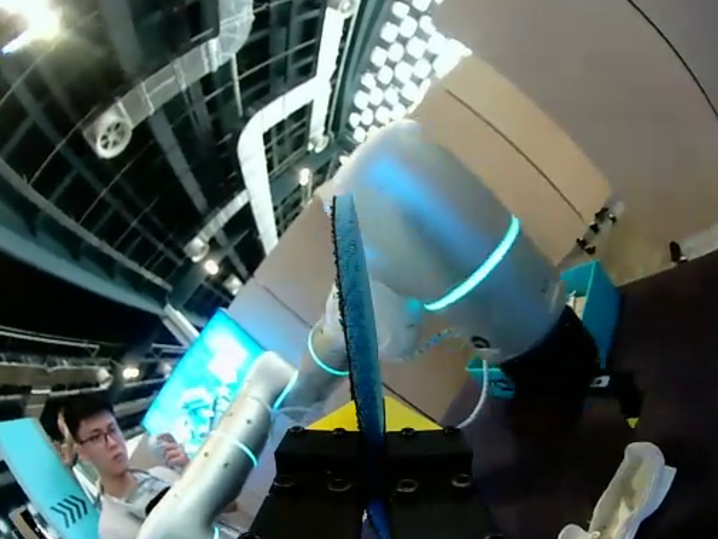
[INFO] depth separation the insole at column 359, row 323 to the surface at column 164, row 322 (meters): 6.08
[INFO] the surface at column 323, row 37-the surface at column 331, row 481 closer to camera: surface at column 331, row 481
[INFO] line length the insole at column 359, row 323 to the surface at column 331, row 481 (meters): 0.05
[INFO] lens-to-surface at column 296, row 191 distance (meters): 7.35
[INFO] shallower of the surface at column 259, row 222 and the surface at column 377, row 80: surface at column 377, row 80
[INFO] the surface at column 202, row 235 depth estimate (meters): 6.15
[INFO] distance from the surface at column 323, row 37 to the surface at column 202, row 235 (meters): 4.89
